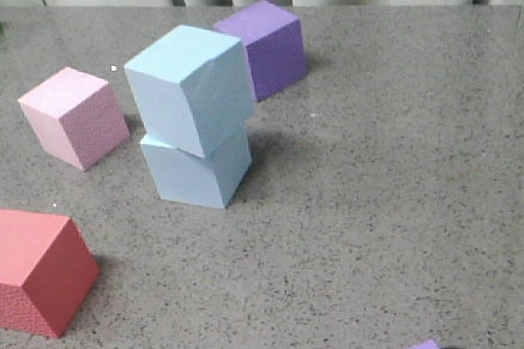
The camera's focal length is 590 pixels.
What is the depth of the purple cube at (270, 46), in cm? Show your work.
True span ≈ 8.0 cm
Endpoints: (248, 8), (291, 82)
Span in the image = sqrt((291 - 248)^2 + (82 - 8)^2) = 86 px
Distance from the camera = focal length * true span / span in the image = 590 * 8.0 / 86 = 54.9 cm
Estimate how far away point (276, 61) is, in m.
0.545
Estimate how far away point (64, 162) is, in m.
0.553
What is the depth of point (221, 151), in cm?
44.3
